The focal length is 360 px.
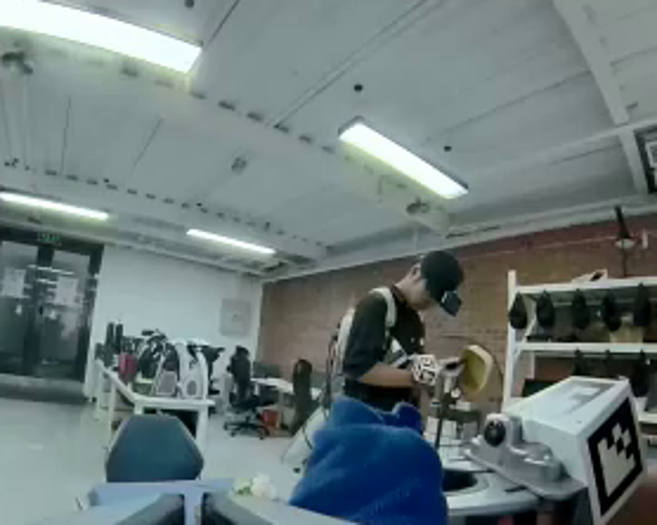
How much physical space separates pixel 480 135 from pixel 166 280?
4360mm

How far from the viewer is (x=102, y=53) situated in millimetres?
1899

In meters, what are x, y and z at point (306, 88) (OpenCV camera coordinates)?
(-0.103, -1.220, 2.505)

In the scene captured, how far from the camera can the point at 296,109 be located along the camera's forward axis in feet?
8.93

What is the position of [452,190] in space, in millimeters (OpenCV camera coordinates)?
(1027, -593, 3112)

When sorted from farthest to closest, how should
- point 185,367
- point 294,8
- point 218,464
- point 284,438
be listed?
point 284,438 > point 218,464 > point 185,367 > point 294,8

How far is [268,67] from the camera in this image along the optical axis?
2269mm

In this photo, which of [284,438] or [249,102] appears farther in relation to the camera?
[284,438]

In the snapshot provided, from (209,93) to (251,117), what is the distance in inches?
16.36

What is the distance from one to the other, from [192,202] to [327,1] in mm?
3139

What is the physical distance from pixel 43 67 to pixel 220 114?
4.316ft

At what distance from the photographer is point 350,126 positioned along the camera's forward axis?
2333 mm

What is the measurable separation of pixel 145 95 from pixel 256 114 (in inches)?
34.39

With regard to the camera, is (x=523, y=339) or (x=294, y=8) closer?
(x=294, y=8)

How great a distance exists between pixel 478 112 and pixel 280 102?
56.67 inches

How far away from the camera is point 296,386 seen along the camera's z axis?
12.943 ft

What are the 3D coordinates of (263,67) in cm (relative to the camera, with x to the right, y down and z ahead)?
(-35.4, -129.6, 227.2)

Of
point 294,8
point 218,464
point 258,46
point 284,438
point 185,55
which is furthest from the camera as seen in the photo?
point 284,438

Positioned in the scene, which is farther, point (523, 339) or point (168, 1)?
point (523, 339)

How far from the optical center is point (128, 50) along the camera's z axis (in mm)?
1462

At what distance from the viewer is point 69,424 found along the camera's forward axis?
313.3 cm

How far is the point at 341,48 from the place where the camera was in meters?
2.15

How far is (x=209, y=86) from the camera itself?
238.9cm
